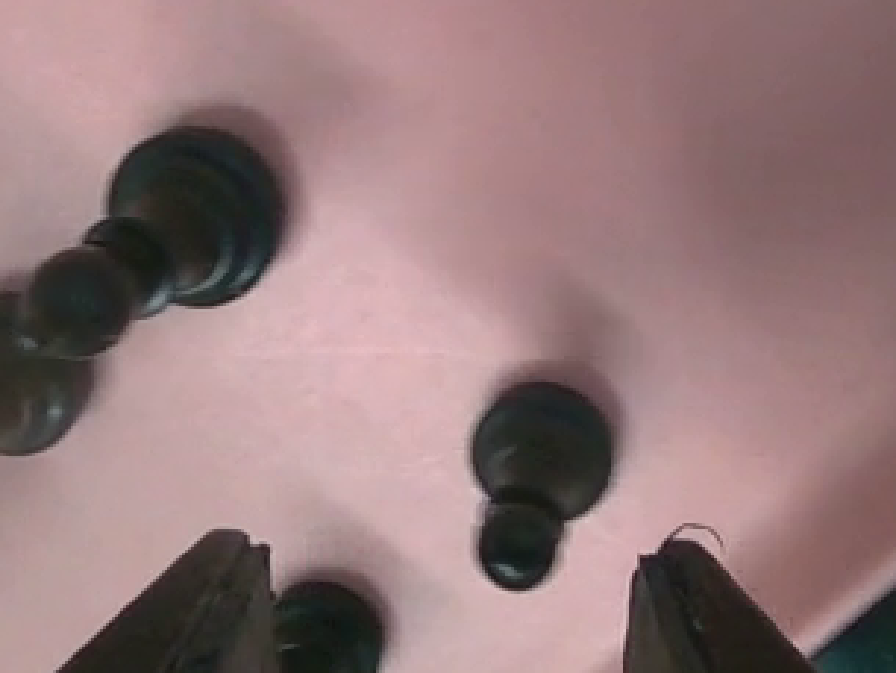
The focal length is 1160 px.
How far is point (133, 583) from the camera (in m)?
0.145
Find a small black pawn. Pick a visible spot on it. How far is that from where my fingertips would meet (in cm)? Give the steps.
Where the fingertips would meet: at (460, 600), depth ≈ 9.5 cm
Small black pawn: at (542, 442), depth ≈ 12.0 cm
Ahead = object depth - fingertip depth = 12.0 - 9.5 = 2.5 cm
Right of the fingertips ≈ 0.9 cm
Down from the fingertips ≈ -0.8 cm
Total distance = √(ahead² + right² + down²) = √(2.5² + 0.9² + (-0.8)²) = 2.8 cm
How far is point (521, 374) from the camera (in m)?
0.125
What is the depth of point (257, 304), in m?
0.130
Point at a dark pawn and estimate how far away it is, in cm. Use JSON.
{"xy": [189, 236], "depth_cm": 11.4}
